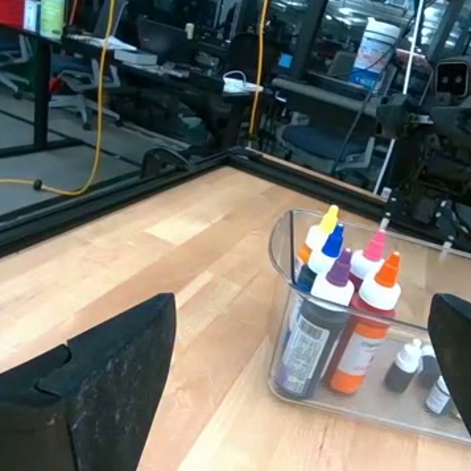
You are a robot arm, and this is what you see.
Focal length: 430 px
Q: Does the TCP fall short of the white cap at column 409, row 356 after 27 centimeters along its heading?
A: no
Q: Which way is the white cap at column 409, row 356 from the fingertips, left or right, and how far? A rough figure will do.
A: 12 centimeters right
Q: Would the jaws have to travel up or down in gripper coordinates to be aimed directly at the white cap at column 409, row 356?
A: down
